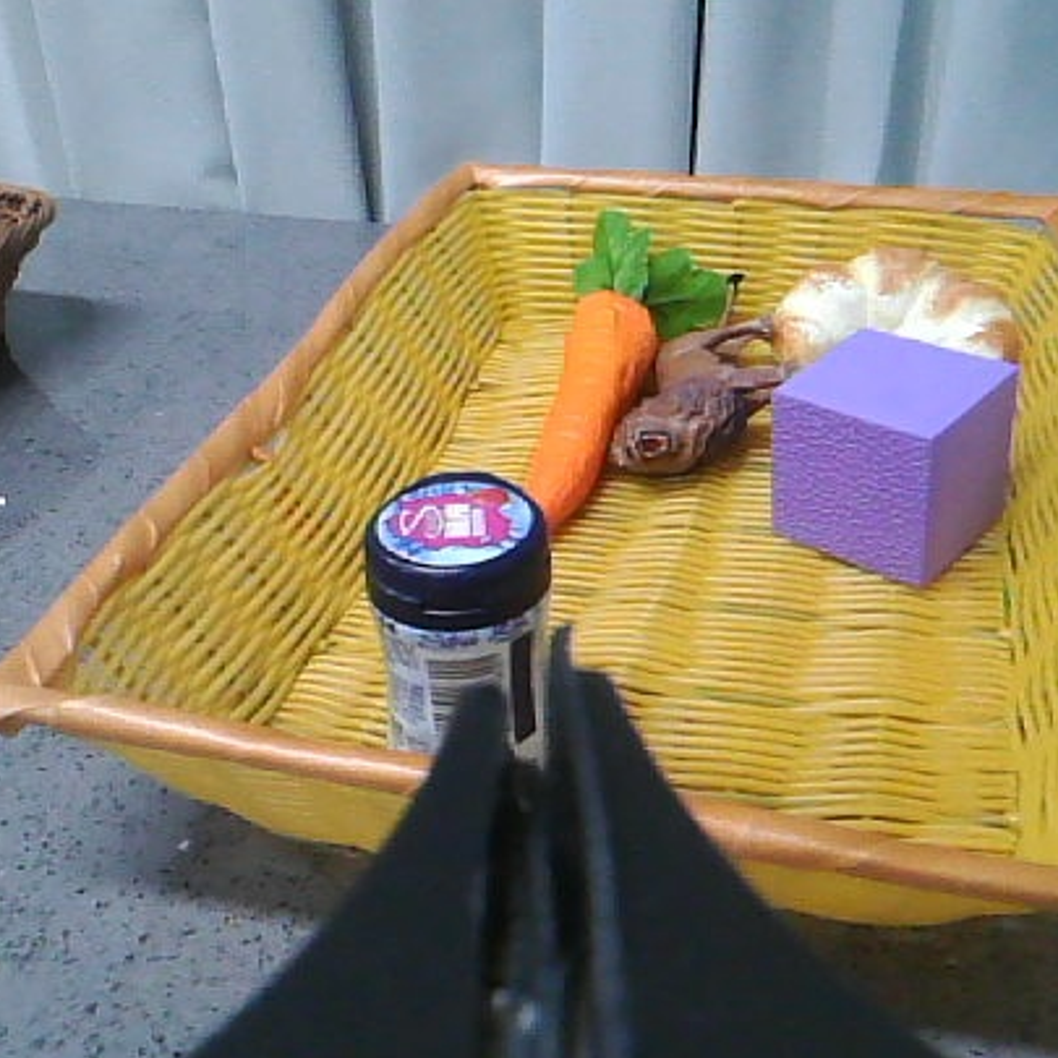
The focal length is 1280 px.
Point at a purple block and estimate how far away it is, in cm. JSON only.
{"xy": [892, 429], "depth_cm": 41.0}
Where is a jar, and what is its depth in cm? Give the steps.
Position in the image: (455, 547)
Edges: (377, 617), (547, 617)
Size in pixels = 547 - 377 = 170 px
Actual size ~ 4.3 cm
Depth = focal length * actual size / size in pixels = 1280 * 4.3 / 170 = 32.4 cm
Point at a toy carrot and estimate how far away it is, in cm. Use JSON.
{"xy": [646, 299], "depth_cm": 56.7}
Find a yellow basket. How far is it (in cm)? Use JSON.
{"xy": [978, 743], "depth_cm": 36.7}
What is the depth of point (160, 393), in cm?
58.6
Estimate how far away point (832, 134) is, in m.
0.701
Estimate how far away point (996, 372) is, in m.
0.433
